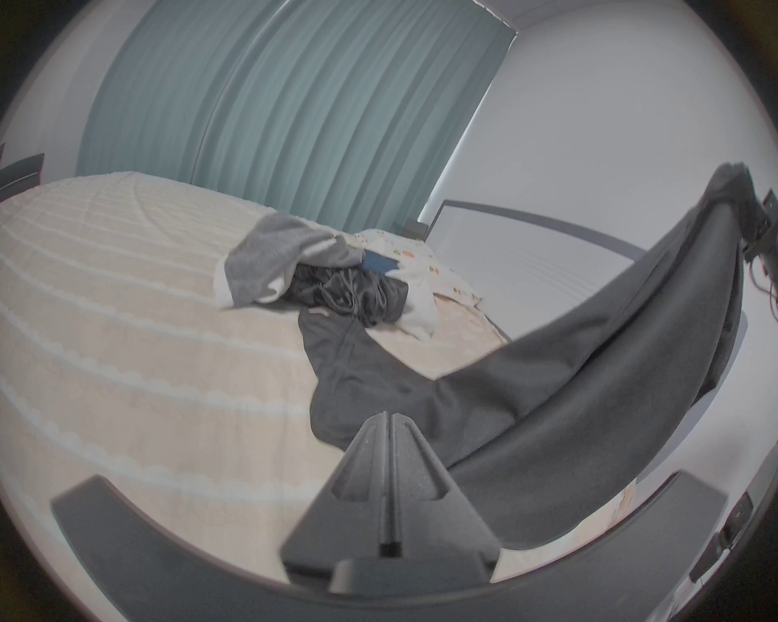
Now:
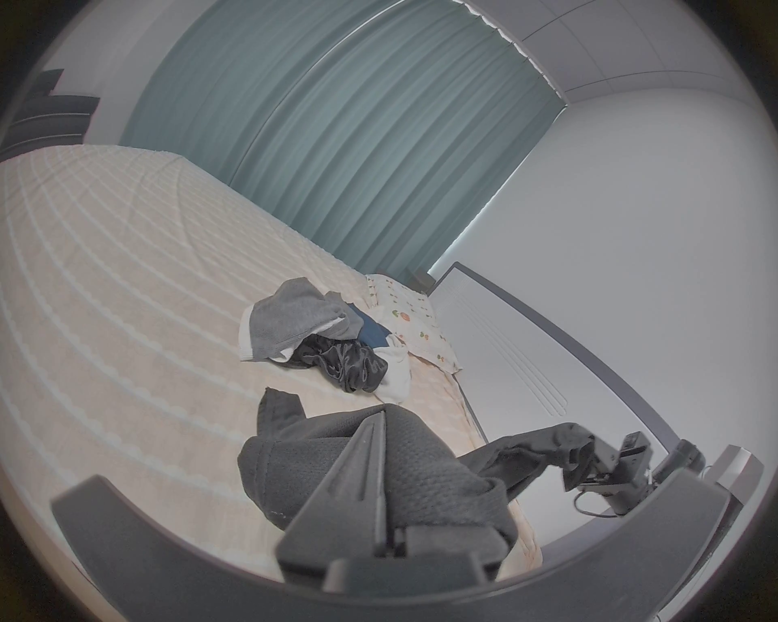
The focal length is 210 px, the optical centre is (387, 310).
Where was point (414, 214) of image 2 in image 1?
[389, 163]
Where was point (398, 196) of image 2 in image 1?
[368, 148]
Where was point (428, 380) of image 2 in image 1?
[452, 313]
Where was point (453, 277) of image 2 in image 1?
[446, 215]
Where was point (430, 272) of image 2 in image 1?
[421, 219]
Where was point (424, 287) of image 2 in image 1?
[418, 234]
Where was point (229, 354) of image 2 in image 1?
[202, 305]
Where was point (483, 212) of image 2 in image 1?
[459, 147]
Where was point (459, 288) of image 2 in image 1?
[455, 222]
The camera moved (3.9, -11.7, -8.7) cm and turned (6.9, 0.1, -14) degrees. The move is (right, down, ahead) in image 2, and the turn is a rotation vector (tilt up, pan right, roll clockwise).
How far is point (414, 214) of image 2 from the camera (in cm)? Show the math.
Match in image 1: (389, 163)
Lens distortion: too large to triangulate
Estimated depth ≈ 154.2 cm
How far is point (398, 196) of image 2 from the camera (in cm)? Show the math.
Match in image 1: (368, 148)
Lens distortion: too large to triangulate
Estimated depth ≈ 145.3 cm
